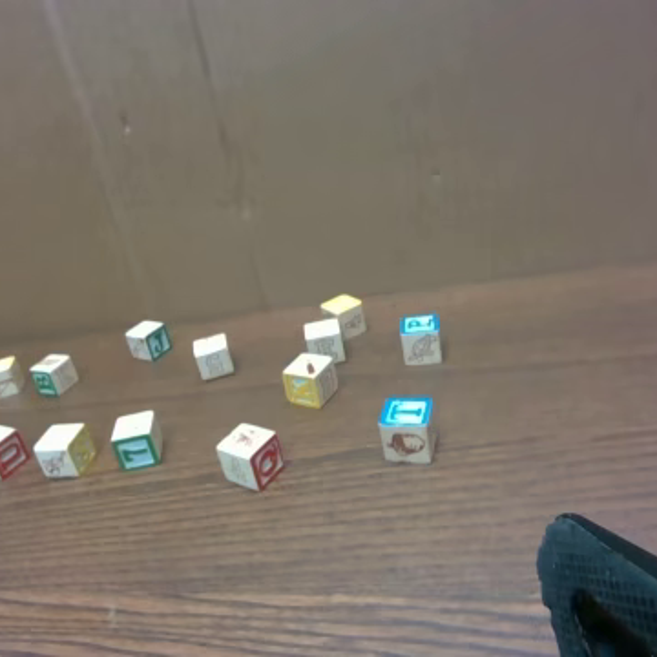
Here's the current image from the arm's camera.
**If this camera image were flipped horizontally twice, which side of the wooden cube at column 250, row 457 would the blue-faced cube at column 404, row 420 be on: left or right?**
Right.

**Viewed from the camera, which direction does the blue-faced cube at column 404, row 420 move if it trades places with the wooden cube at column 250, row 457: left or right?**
Left.

